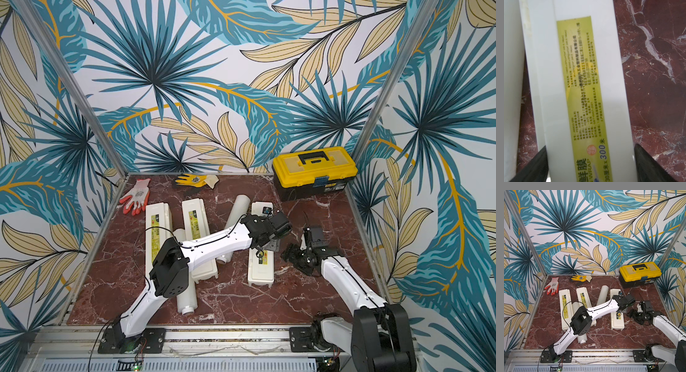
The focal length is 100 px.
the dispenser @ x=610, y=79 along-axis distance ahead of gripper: 1.2 centimeters
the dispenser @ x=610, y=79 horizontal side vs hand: right
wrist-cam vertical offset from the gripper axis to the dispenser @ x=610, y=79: 6.0 centimeters up
